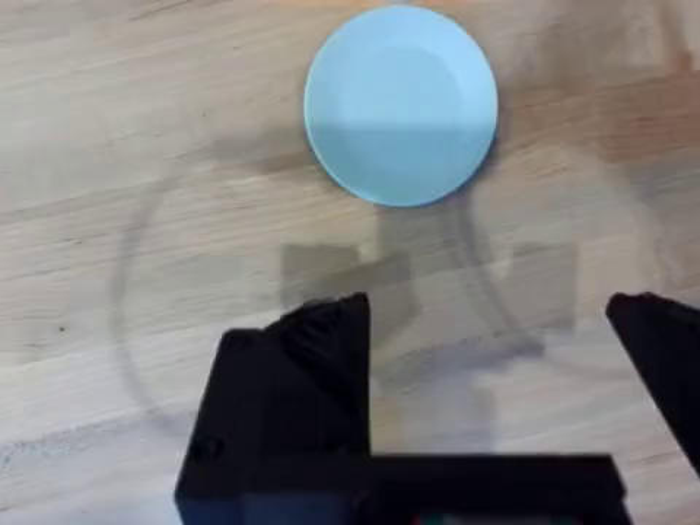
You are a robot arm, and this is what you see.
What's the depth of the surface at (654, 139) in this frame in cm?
32.7 cm
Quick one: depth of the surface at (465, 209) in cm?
33.0 cm
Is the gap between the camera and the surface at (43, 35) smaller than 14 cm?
no
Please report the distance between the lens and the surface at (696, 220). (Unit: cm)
33.5 cm
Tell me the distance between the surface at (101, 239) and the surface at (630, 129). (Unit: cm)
33.2 cm
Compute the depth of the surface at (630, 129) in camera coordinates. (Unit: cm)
32.6 cm
